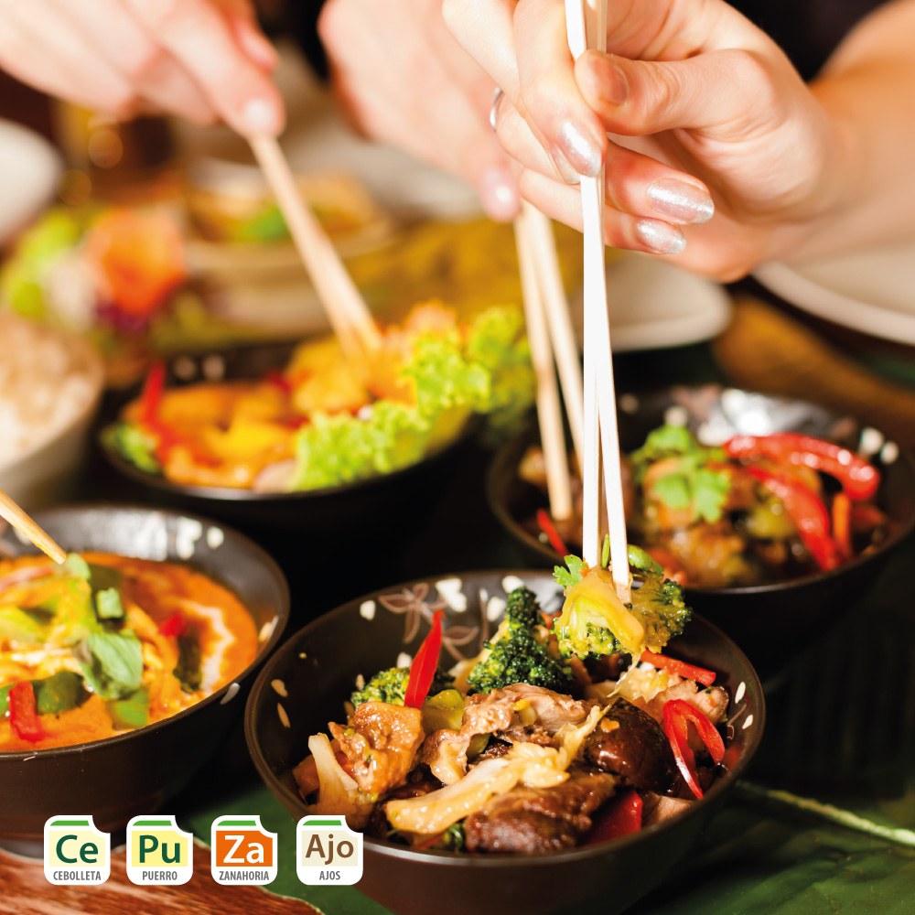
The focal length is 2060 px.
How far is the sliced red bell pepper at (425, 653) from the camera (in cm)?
48.9
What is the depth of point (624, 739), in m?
0.463
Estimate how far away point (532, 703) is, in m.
0.471
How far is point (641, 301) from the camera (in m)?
0.749
